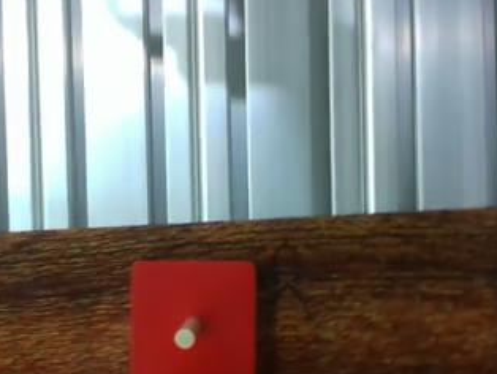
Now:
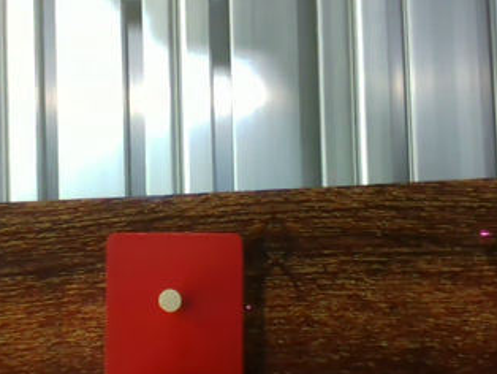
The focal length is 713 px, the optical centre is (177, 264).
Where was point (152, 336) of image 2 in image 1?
[172, 356]
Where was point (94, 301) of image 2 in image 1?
[120, 321]
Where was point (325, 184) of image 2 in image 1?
[334, 207]
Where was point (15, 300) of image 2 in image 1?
[49, 319]
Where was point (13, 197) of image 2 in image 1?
[46, 221]
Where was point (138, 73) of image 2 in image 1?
[160, 104]
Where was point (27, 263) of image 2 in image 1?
[60, 286]
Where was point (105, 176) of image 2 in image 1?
[129, 199]
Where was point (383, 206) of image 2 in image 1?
[389, 234]
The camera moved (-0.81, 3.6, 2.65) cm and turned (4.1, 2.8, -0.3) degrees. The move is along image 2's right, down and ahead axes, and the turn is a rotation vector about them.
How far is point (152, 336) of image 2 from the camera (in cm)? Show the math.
In image 1: (172, 356)
Lens distortion: small
Without the rotation = (172, 356) rotated by (-4.1, -2.8, 0.3) degrees = (136, 409)
Disparity in y = 409 − 336 = 73 px
Pixels from centre = 409 − 264 = 145 px
Depth = (focal length × move down − pixels from centre × move ahead) ÷ disparity = (713 × 3.6 − 145 × 2.65) ÷ 73 = (2566.8 − 384.25) ÷ 73 = 2182.55 ÷ 73 = 29.9 cm
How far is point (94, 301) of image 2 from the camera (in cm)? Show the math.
In image 1: (120, 321)
Lens distortion: small
Without the rotation = (120, 321) rotated by (-4.1, -2.8, 0.3) degrees = (84, 373)
Disparity in y = 373 − 301 = 72 px
Pixels from centre = 373 − 264 = 109 px
Depth = (focal length × move down − pixels from centre × move ahead) ÷ disparity = (713 × 3.6 − 109 × 2.65) ÷ 72 = (2566.8 − 288.85) ÷ 72 = 2277.95 ÷ 72 = 31.6 cm
